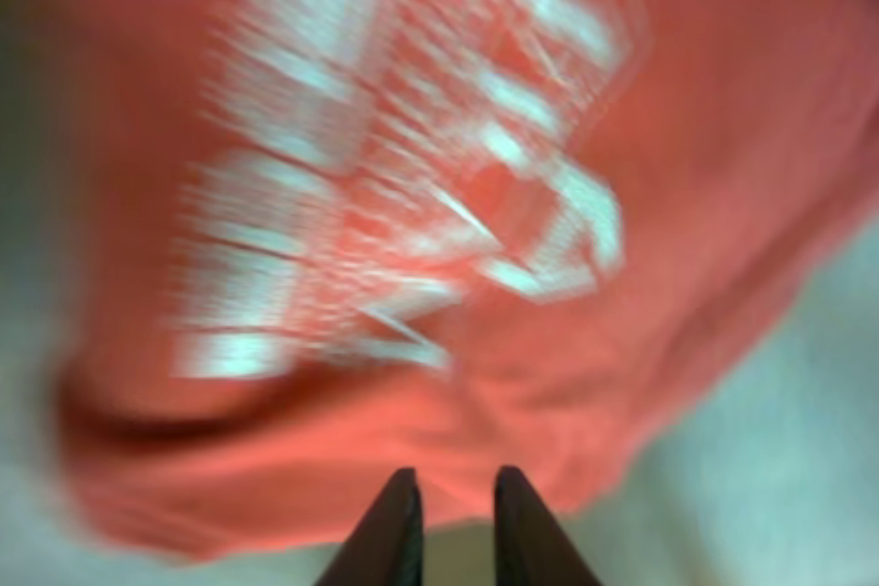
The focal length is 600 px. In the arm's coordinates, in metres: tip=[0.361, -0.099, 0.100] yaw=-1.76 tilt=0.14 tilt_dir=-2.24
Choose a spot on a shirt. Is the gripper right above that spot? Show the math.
Shirt: pixel (480, 231)
Going straight down, the gripper lands at: (419, 231)
Error right in the image ≈ 0.019 m
Error up in the image ≈ -0.002 m
Image right, in the arm's axes = (cos(yaw), sin(yaw)) = (cos(-1.76), sin(-1.76)) = (-0.188, -0.982)
Image up, in the arm's axes = (-sin(yaw), cos(yaw)) = (0.982, -0.188)
Move = error right * image right + error up * image up = 0.019 * (-0.188, -0.982) + (-0.002) * (0.982, -0.188) = (-0.006, -0.018) m
Goal = tip + move = (0.361, -0.099) + (-0.006, -0.018) = (0.355, -0.117) m
Length of the move = sqrt((-0.006)^2 + (-0.018)^2) = 0.019 m
Lined up (within 0.02 m)? 0.019 < 0.02, so yes
